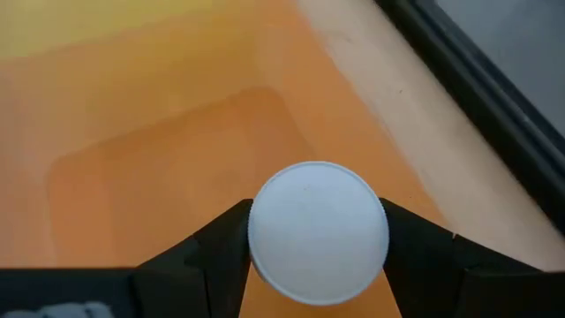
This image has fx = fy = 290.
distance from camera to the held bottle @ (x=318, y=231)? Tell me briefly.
Measured from the camera, the held bottle @ (x=318, y=231) is 9.1 cm away.
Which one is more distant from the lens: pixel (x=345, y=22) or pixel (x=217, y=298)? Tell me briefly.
Measured from the camera, the farther of pixel (x=345, y=22) and pixel (x=217, y=298) is pixel (x=345, y=22).
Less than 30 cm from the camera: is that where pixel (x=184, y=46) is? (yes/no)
Yes.
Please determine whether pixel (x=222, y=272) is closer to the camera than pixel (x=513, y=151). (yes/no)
Yes.
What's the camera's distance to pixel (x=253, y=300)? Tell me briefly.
Pixel (x=253, y=300) lies at roughly 15.5 cm from the camera.
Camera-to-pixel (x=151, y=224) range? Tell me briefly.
Measured from the camera, pixel (x=151, y=224) is 17.1 cm away.
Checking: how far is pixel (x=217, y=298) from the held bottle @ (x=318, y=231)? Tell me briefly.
Pixel (x=217, y=298) and the held bottle @ (x=318, y=231) sit about 3.7 cm from each other.
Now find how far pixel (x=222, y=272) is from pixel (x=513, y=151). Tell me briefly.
Between pixel (x=513, y=151) and pixel (x=222, y=272), the distance is 21.1 cm.
